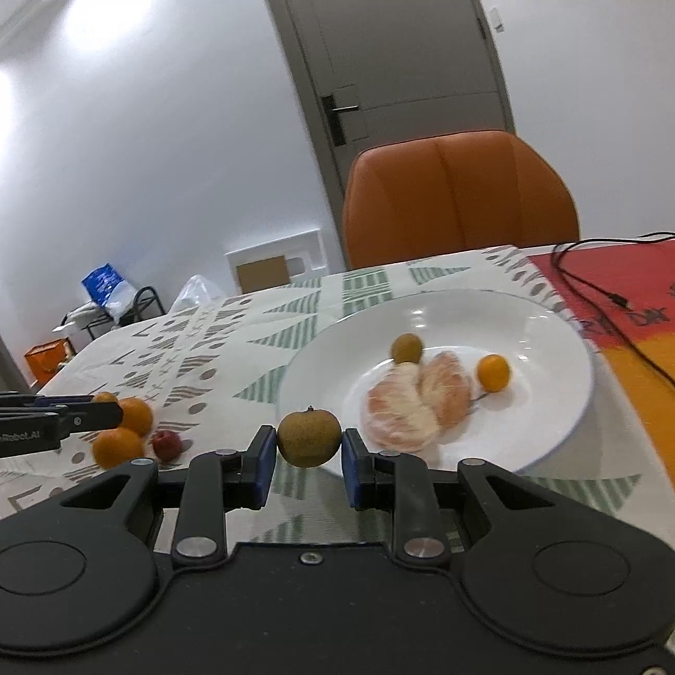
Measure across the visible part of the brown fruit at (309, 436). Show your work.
True size ≈ 2.1 cm
Edge pixels: (301, 411), (318, 465)
Size in the image = √((318 - 301)² + (465 - 411)²) = 57 px
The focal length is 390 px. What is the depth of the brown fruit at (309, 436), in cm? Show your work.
Distance from the camera = focal length · true size / size in the image = 390 · 2.1 / 57 = 14.4 cm
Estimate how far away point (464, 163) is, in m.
0.681
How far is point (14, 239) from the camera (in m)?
1.900
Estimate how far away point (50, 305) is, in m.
2.107
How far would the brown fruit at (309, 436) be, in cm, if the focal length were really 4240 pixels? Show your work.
Distance from the camera = focal length · true size / size in the image = 4240 · 2.1 / 57 = 156.2 cm
